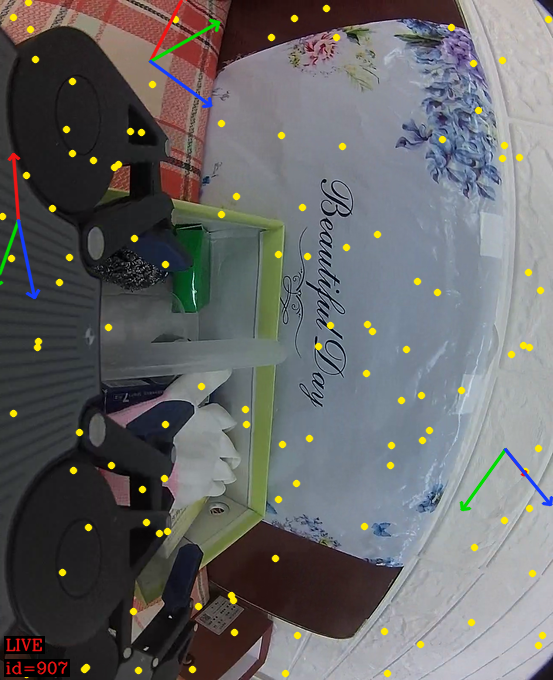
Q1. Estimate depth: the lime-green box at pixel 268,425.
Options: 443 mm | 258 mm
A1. 258 mm

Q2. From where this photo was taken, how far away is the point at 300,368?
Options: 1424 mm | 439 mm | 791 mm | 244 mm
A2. 244 mm

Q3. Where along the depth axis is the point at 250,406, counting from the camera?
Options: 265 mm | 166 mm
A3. 265 mm

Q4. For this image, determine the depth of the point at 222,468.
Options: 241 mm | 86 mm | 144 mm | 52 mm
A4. 241 mm

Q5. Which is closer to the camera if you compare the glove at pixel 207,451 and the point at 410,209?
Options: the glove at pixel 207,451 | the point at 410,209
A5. the point at 410,209

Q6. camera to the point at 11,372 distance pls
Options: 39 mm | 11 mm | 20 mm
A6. 39 mm

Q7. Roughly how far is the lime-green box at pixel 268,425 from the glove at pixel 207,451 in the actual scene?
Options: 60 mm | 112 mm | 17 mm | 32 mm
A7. 60 mm

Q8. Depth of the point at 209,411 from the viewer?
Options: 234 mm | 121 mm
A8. 234 mm

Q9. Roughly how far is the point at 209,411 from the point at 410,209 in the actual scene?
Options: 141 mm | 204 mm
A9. 204 mm

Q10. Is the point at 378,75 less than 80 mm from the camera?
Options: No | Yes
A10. No

